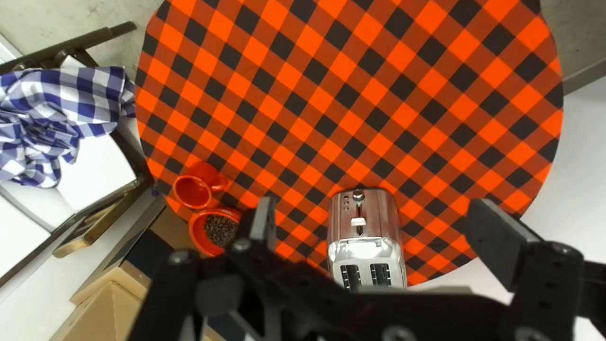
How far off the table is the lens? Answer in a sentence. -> It's 68.8 centimetres up.
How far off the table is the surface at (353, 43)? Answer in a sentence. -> It's 0.0 centimetres up.
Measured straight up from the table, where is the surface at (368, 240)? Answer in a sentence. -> Its height is 16.8 centimetres.
